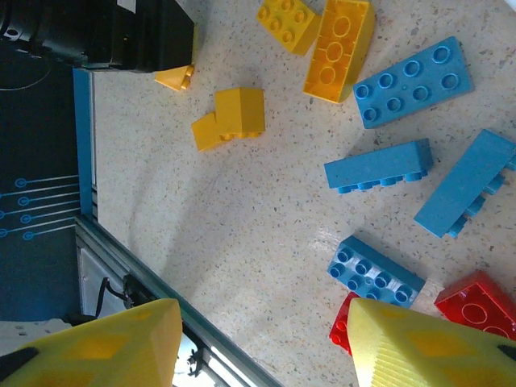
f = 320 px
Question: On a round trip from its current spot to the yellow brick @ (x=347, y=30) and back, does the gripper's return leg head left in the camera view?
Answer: Yes

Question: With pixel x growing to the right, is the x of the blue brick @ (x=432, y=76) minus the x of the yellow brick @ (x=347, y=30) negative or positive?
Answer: Positive

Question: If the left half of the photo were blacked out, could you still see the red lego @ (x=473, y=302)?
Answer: Yes

